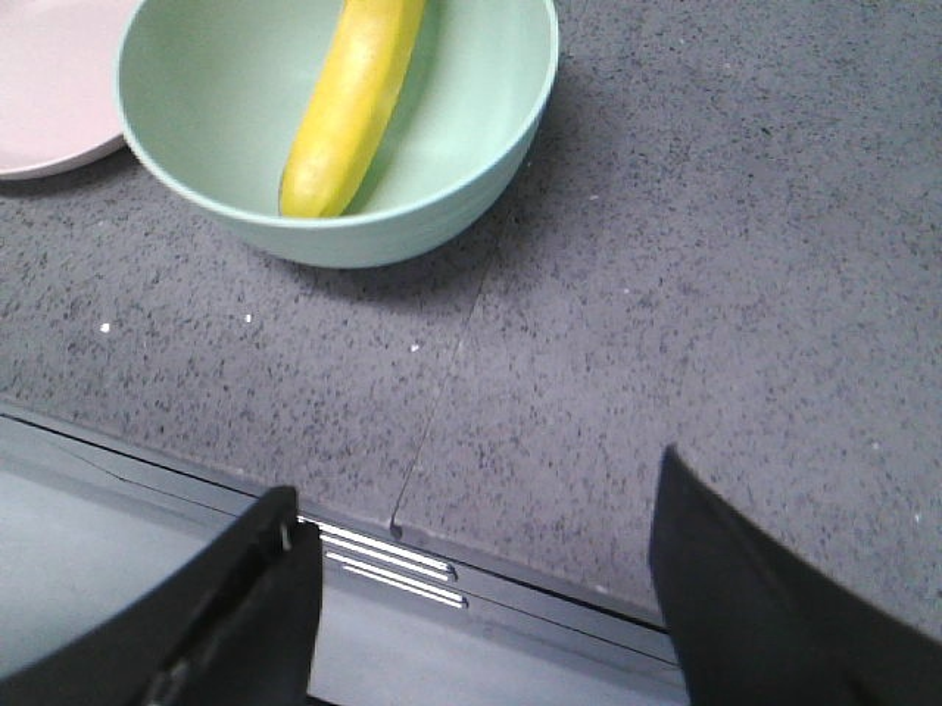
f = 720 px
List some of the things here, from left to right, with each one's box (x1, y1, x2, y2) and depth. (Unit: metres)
1. pink plate: [0, 0, 138, 179]; 0.430 m
2. light green bowl: [116, 0, 559, 268]; 0.368 m
3. yellow banana: [280, 0, 425, 218]; 0.356 m

